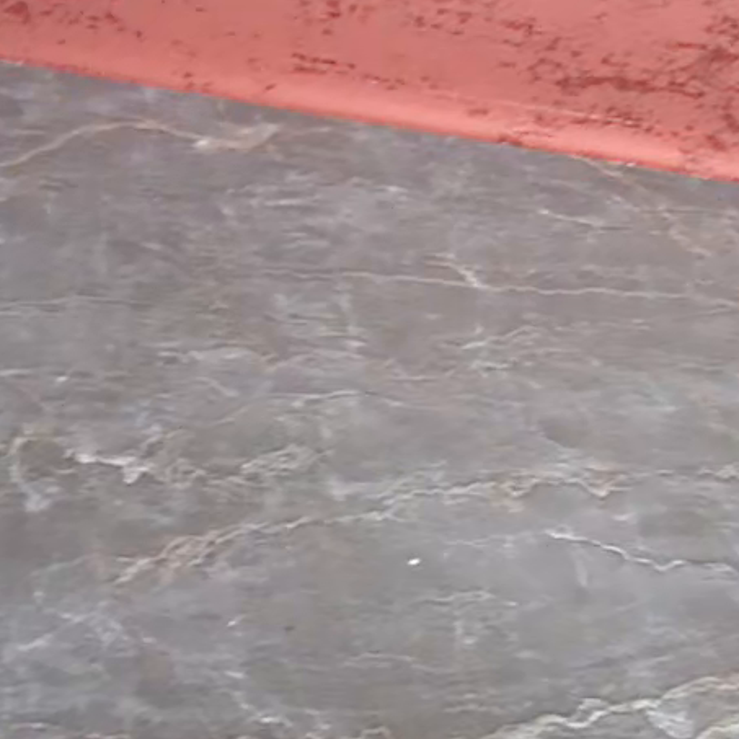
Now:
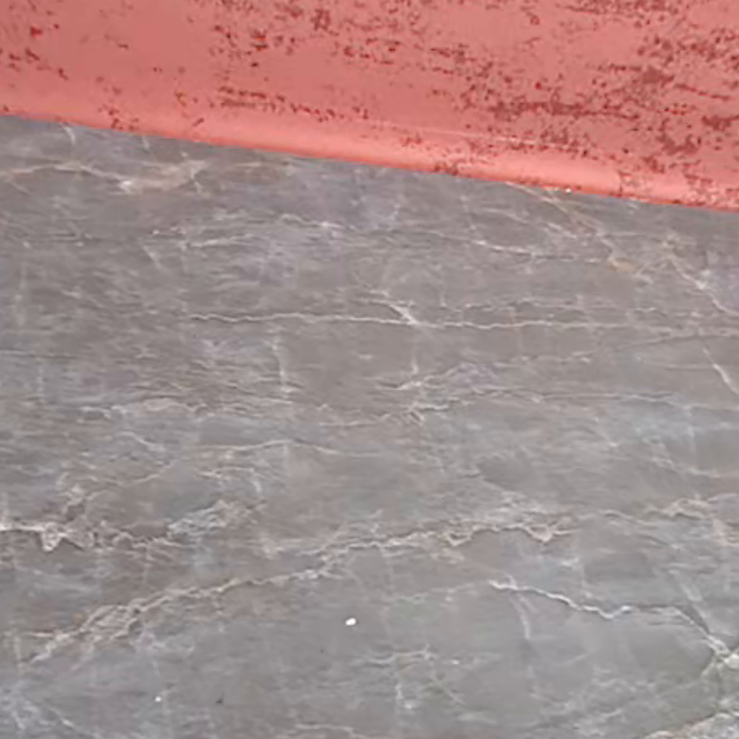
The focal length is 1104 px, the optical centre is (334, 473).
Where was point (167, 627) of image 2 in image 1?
[240, 558]
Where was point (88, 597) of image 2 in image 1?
[167, 527]
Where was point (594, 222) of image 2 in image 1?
[656, 196]
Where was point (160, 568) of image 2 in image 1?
[234, 504]
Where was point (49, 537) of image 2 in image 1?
[130, 470]
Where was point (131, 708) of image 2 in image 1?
[207, 630]
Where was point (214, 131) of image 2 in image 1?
[285, 96]
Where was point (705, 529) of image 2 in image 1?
out of view
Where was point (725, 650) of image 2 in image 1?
out of view
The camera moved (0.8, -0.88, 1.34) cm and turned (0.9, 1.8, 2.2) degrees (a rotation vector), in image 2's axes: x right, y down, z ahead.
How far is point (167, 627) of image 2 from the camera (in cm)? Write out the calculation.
Match in image 1: (240, 558)
Lens distortion: small, but non-square pixels can throw off triangulation
Depth by eye: about 25.9 cm
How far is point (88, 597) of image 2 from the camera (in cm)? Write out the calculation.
Match in image 1: (167, 527)
Lens distortion: small, but non-square pixels can throw off triangulation
Depth by eye: about 26.3 cm
